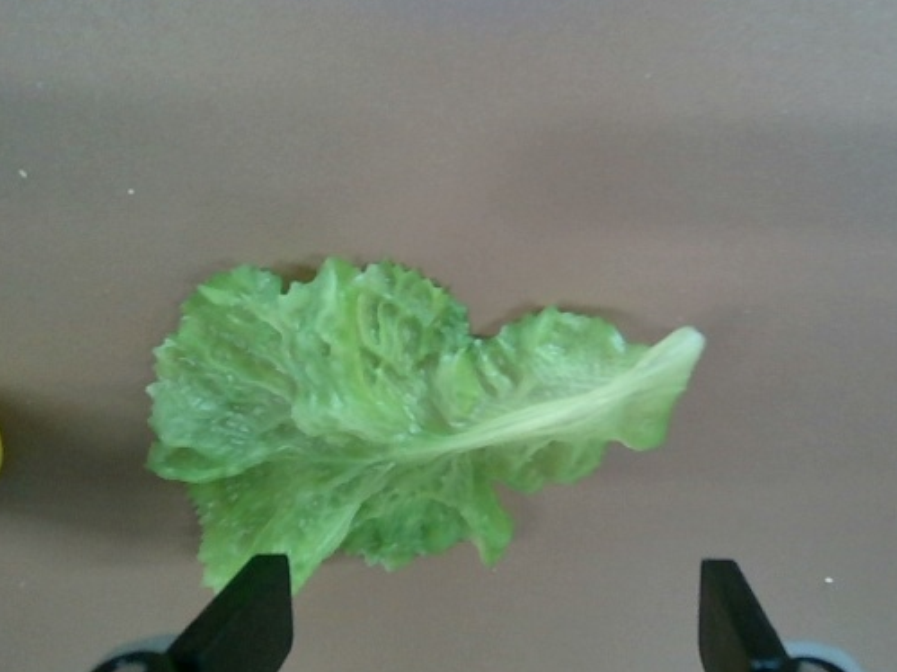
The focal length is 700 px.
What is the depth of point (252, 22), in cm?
18.4
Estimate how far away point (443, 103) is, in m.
0.20
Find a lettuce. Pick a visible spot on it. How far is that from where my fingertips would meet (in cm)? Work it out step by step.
Where the fingertips would meet: pixel (501, 574), depth ≈ 16.4 cm
Lettuce: pixel (337, 415), depth ≈ 20.1 cm
Forward = object depth − fingertip depth = 20.1 − 16.4 = 3.7 cm
Right of the fingertips ≈ -5.0 cm
Down from the fingertips ≈ -3.2 cm
Distance = √(forward² + right² + down²) = √(3.7² + (-5.0)² + (-3.2)²) = 7.0 cm
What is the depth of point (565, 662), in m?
0.28
